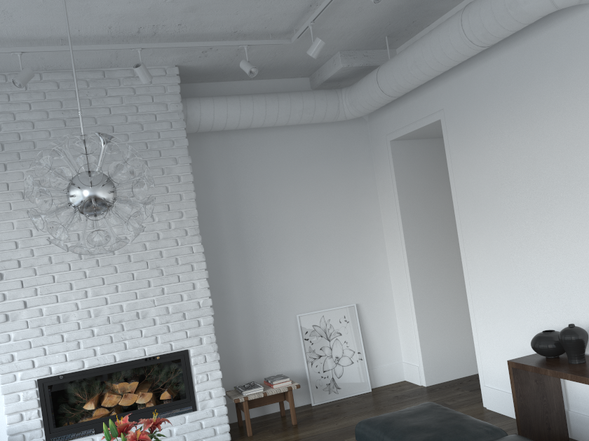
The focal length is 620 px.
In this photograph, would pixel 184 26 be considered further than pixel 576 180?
Yes

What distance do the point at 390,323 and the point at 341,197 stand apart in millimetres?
1398

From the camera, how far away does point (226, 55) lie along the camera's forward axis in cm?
524

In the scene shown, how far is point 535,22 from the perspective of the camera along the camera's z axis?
4.02 metres

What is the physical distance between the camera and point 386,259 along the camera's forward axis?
6439 mm

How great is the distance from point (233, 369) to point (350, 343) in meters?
1.19

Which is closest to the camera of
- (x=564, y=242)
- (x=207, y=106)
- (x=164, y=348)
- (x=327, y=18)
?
(x=564, y=242)

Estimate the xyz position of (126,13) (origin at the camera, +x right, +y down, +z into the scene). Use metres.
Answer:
(-1.09, -1.34, 4.09)

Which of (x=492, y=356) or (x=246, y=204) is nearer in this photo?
(x=492, y=356)

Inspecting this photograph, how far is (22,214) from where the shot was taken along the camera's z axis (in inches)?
191

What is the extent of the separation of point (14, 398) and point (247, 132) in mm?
3062

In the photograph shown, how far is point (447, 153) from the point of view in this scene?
518 centimetres

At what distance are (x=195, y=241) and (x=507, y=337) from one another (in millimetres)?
2622

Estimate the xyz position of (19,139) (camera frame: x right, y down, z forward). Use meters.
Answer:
(-2.12, -0.63, 4.90)

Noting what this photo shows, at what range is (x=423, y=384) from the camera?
19.9 feet

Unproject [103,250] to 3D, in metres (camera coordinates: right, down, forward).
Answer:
(-0.85, 0.14, 2.79)

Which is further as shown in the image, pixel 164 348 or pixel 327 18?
pixel 164 348

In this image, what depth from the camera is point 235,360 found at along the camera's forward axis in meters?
5.87

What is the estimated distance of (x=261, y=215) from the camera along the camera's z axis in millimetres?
6058

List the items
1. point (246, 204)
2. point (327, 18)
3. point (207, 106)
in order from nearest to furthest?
1. point (327, 18)
2. point (207, 106)
3. point (246, 204)

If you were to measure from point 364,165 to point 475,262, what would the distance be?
73.5 inches

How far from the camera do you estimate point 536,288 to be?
4319 millimetres

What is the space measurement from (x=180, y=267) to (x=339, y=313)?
5.90ft
